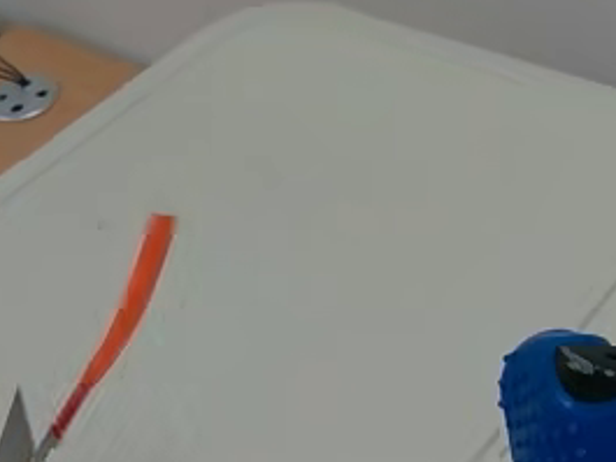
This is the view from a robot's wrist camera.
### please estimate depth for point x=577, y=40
Maybe 60 cm.

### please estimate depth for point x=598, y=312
Maybe 35 cm.

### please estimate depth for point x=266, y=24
Maybe 52 cm.

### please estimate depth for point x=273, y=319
Maybe 37 cm.

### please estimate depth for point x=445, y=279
Maybe 37 cm.

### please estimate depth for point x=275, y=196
Maybe 42 cm.

